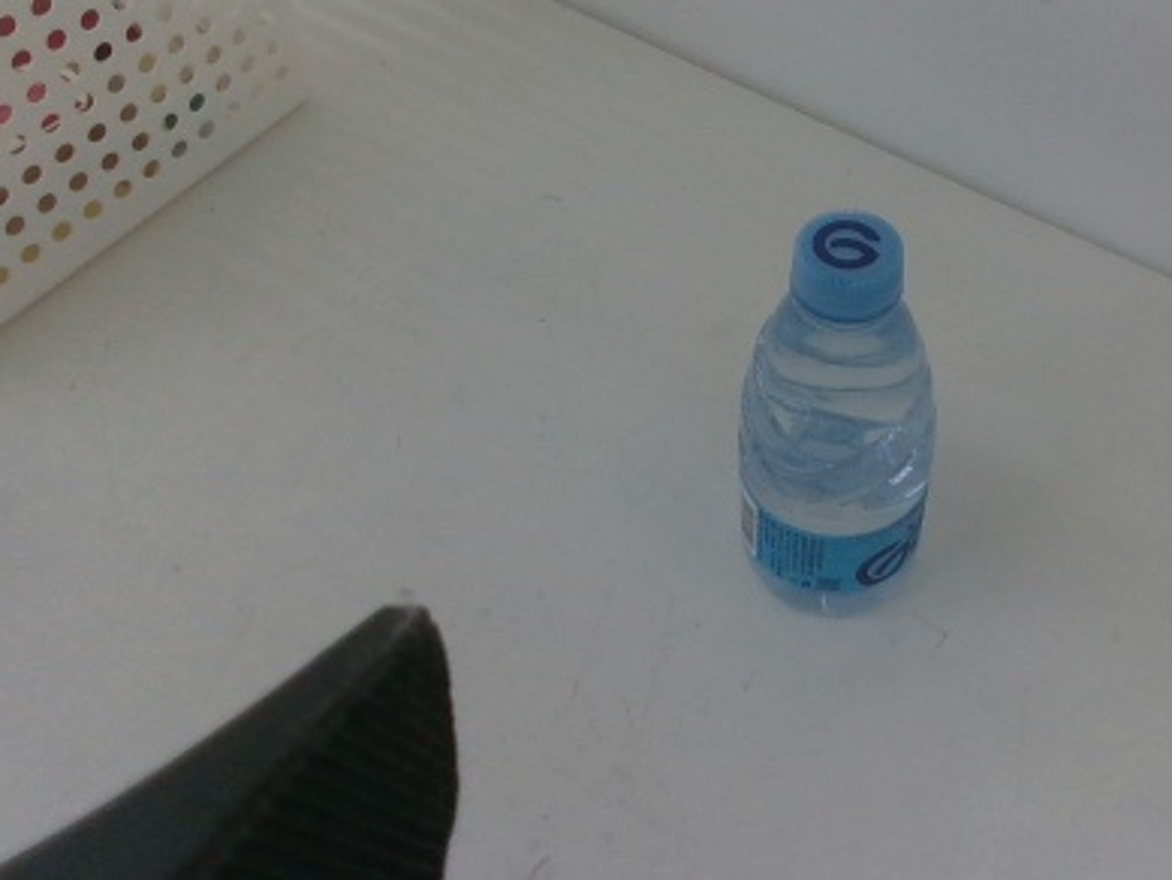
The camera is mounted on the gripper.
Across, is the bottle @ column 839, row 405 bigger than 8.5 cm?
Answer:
no
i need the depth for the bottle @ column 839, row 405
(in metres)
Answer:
I'd say 0.404 m.
